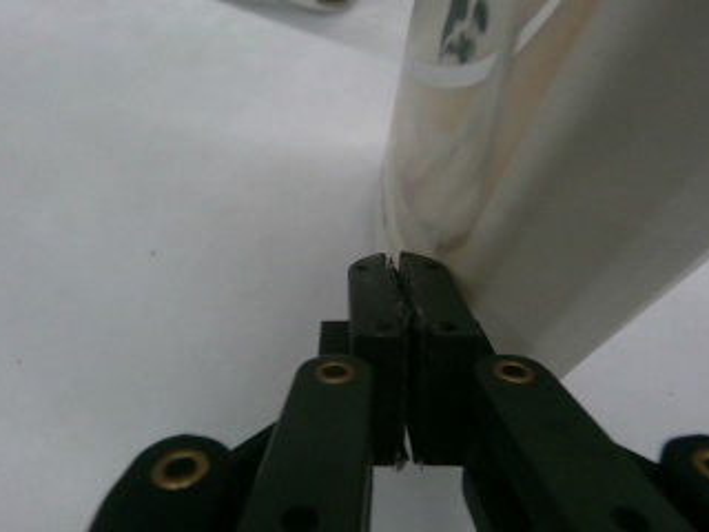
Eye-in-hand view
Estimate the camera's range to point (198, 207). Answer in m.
Around 0.161 meters.
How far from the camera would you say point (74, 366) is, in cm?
Maybe 13.1 centimeters.
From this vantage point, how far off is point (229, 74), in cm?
About 19.5 centimeters from the camera.
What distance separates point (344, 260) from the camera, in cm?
Roughly 15.4 centimeters.
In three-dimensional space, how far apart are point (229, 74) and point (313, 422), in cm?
Approximately 17.2 centimeters.
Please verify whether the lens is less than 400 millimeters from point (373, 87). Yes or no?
Yes.
